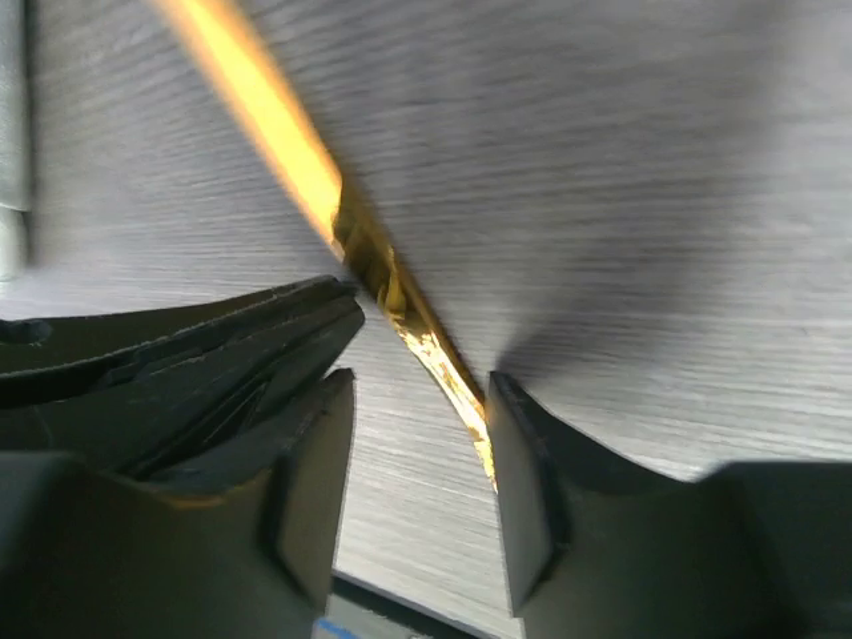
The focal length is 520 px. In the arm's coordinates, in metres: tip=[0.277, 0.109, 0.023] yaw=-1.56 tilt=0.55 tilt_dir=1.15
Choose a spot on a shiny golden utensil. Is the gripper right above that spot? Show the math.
Shiny golden utensil: at (220, 39)
Where the gripper would land: (435, 360)
Gap right in the image ≈ -0.060 m
Gap up in the image ≈ 0.082 m
Image right, in the arm's axes = (cos(yaw), sin(yaw)) = (cos(-1.56), sin(-1.56)) = (0.011, -1.000)
Image up, in the arm's axes = (-sin(yaw), cos(yaw)) = (1.000, 0.011)
Move = gap right × image right + gap up × image up = -0.060 × (0.011, -1.000) + 0.082 × (1.000, 0.011) = (0.081, 0.061) m
Target = tip + move = (0.277, 0.109) + (0.081, 0.061) = (0.358, 0.170) m
Distance to move = √(0.081² + 0.061²) = 0.101 m
Lined up (within 0.02 m)? 0.101 ≥ 0.02, so no
